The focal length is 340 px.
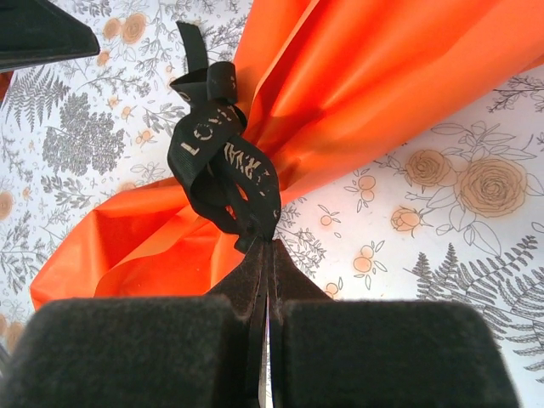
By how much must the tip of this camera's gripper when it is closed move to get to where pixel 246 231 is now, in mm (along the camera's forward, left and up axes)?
(15, 12, 5)

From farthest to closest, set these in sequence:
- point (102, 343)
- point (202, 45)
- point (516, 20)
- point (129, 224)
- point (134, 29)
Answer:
point (134, 29) > point (202, 45) > point (129, 224) > point (516, 20) > point (102, 343)

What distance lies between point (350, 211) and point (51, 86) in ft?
1.463

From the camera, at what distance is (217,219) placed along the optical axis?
0.181 meters

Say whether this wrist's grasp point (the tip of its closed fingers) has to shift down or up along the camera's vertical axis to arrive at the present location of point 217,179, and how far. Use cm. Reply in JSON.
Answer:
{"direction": "up", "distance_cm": 3.2}

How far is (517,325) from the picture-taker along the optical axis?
0.202 metres

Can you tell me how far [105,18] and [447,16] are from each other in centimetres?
42.6

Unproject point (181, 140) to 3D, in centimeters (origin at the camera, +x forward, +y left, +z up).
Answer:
(17.8, 4.9, 3.3)

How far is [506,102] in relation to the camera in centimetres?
22.1

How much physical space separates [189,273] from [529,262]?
228 mm

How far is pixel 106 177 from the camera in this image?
0.379 meters

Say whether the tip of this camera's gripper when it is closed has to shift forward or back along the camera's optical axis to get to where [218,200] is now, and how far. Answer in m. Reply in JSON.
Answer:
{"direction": "forward", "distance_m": 0.034}

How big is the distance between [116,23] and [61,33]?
0.942ft

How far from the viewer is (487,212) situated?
217 mm

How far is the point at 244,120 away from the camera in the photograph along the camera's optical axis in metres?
0.202

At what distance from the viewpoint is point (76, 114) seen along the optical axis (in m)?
0.421

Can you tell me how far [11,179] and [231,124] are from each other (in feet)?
1.456

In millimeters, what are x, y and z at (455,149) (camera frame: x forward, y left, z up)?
(230, -126, 37)

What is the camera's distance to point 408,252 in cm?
23.4

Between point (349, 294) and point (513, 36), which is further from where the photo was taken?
point (349, 294)

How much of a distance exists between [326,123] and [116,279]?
6.97 inches

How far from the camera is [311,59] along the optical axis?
18.6cm

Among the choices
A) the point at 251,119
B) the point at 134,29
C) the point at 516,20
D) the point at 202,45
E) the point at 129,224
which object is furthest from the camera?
the point at 134,29

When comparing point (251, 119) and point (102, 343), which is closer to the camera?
point (102, 343)

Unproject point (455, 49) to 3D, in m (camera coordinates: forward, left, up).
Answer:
(0.157, -0.086, 0.073)

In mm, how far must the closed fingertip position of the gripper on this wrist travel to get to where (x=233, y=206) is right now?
35

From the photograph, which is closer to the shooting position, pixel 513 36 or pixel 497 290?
pixel 513 36
